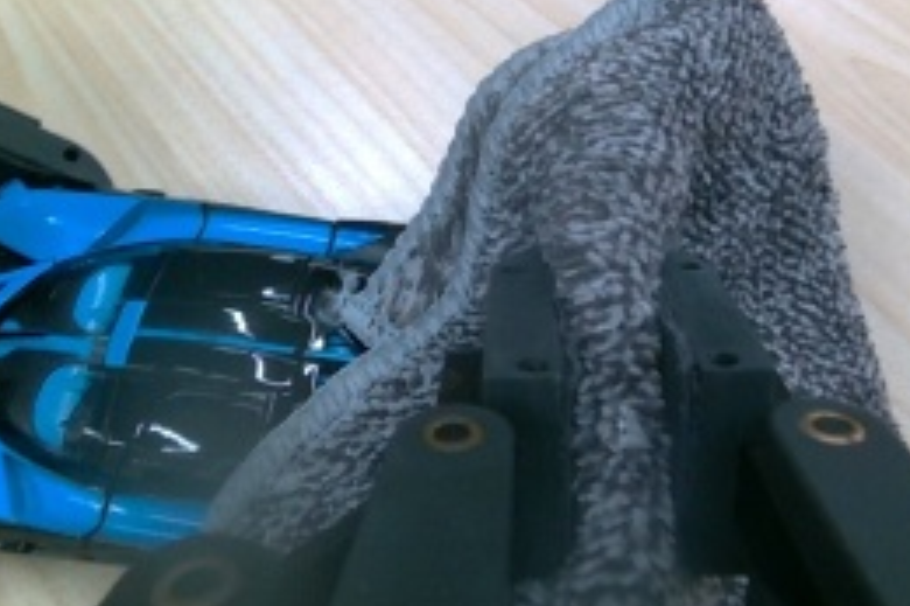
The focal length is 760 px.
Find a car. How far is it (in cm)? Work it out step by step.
Position in the image: (103, 331)
Endpoints: (83, 551), (128, 193)
Size in pixels = √((128 - 83)² + (551 - 193)²) = 361 px
Actual size ≈ 6.4 cm
Depth = focal length × actual size / size in pixels = 760 × 6.4 / 361 = 13.5 cm
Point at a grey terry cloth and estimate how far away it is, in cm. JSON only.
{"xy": [638, 148], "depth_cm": 8.7}
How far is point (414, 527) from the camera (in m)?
0.052
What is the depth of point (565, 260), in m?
0.082
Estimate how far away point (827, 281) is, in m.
0.096
